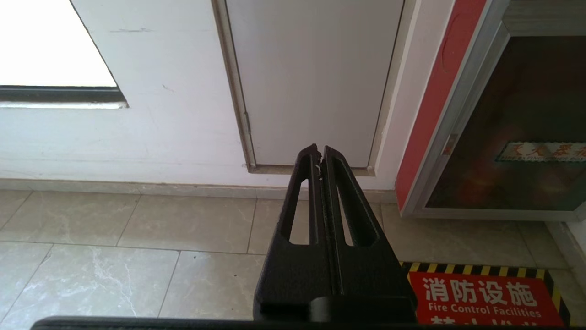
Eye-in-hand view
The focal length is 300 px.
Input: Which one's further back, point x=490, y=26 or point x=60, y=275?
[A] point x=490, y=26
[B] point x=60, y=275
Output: [B] point x=60, y=275
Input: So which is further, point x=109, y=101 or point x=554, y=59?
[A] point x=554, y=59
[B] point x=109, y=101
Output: [B] point x=109, y=101
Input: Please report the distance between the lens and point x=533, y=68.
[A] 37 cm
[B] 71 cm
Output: [B] 71 cm
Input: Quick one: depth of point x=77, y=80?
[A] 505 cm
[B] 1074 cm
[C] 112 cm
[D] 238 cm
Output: [C] 112 cm
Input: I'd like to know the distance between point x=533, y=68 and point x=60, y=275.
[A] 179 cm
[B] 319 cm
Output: [A] 179 cm
